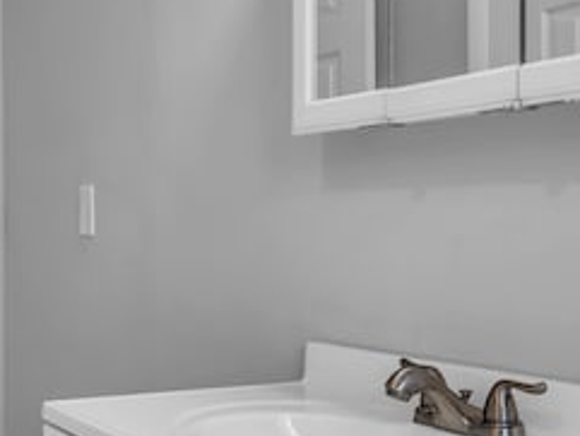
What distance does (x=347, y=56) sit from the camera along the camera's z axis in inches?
61.3

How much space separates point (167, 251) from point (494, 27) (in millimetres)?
960

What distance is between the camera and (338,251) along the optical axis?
1.63 metres

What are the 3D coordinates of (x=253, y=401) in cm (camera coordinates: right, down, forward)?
(-5, 27, 142)

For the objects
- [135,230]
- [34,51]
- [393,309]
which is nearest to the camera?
[393,309]

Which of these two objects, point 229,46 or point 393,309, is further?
point 229,46

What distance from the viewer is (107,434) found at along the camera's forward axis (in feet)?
3.82

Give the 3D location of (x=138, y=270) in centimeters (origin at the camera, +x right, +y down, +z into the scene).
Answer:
(-34, 12, 216)

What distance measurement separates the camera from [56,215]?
2.55 metres

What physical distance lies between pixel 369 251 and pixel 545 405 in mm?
405

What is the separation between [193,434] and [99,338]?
1.12 m

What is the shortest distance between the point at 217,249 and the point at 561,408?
0.84 metres

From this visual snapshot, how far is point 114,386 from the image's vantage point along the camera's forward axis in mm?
2240

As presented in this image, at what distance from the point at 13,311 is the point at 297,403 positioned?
1.62m

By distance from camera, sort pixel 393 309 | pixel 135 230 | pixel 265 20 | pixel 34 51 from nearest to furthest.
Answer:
1. pixel 393 309
2. pixel 265 20
3. pixel 135 230
4. pixel 34 51

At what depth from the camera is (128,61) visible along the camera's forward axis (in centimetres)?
221

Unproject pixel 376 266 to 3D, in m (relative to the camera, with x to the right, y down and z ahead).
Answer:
(0.13, 0.08, 1.55)

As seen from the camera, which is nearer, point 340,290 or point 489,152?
point 489,152

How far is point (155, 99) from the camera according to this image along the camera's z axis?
6.93ft

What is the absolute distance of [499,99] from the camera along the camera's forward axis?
1.28 metres

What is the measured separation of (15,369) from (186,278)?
1034mm

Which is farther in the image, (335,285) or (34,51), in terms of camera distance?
(34,51)

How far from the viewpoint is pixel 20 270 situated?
276cm
